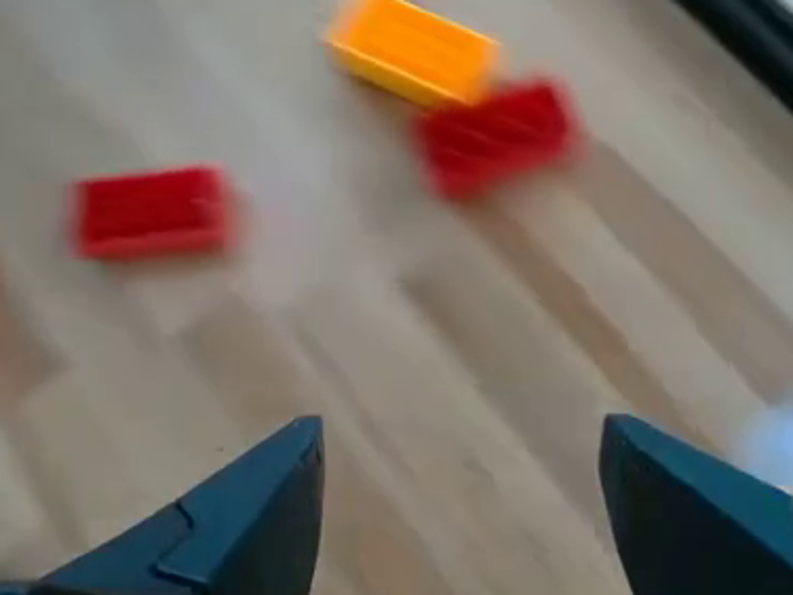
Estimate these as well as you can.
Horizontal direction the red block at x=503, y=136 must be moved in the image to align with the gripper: left.
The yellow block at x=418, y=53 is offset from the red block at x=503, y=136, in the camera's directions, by 3.5 centimetres left, 3.9 centimetres up and 1.0 centimetres forward.
